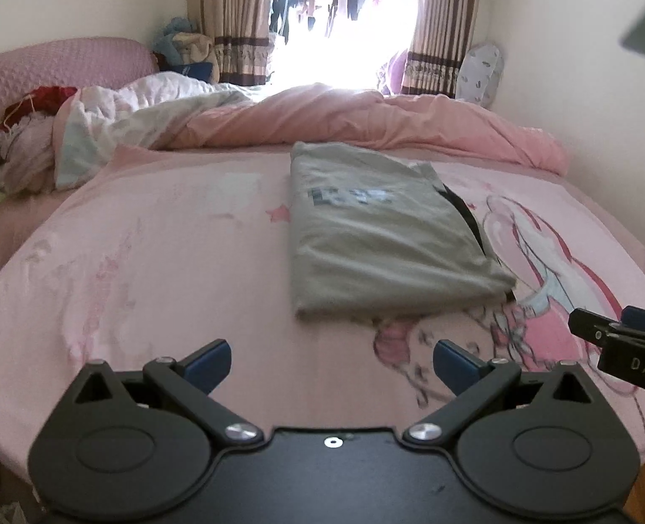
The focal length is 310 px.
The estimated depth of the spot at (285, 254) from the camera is 41.4 cm.
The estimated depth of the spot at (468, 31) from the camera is 200.1 cm.
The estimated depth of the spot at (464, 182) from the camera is 67.8 cm.
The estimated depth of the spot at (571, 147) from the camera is 135.1 cm.
